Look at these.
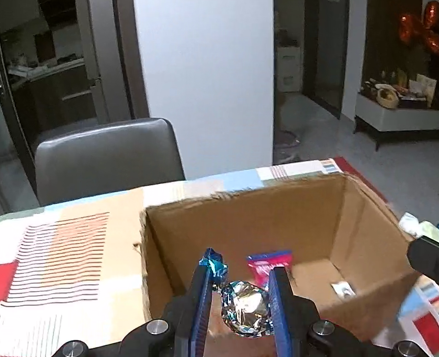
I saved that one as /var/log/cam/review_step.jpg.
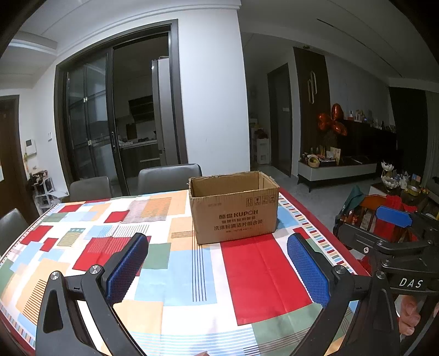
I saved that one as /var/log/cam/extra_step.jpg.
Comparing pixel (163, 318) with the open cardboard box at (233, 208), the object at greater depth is the open cardboard box at (233, 208).
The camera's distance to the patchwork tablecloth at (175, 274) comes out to 0.361 meters.
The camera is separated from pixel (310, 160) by 2.198 meters.
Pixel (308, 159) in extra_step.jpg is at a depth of 2.237 meters.
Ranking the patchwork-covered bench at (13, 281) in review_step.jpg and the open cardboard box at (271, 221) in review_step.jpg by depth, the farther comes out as the patchwork-covered bench.
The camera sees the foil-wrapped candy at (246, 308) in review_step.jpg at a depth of 0.109 meters.
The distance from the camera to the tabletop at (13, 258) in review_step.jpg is 0.429 meters.
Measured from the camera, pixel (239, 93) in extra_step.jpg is 1.384 meters away.
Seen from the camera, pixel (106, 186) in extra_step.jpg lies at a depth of 0.845 meters.
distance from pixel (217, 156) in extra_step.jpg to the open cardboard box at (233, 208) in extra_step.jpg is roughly 1.216 meters
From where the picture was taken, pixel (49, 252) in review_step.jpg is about 0.443 meters away.
